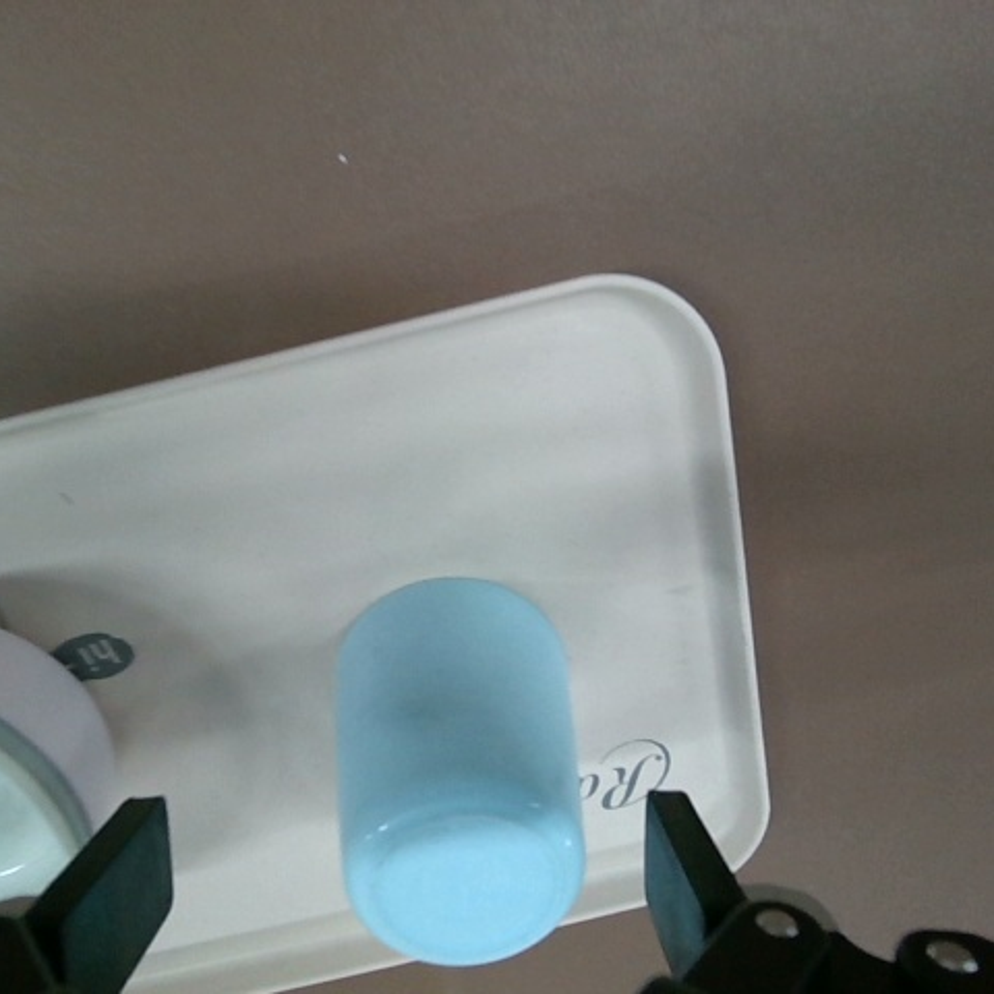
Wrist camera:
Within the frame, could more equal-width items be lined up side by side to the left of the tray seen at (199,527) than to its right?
no
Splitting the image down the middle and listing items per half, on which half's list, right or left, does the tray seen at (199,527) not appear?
right
